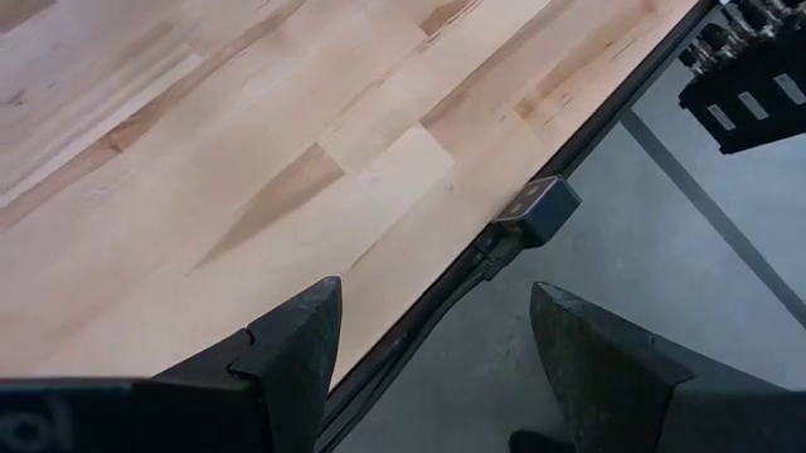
forward gap from fingertips along the tool axis to the small black box at [535, 209] - 6 inches.
the small black box at [535, 209] lateral displacement from the fingertips - 3 inches to the right.
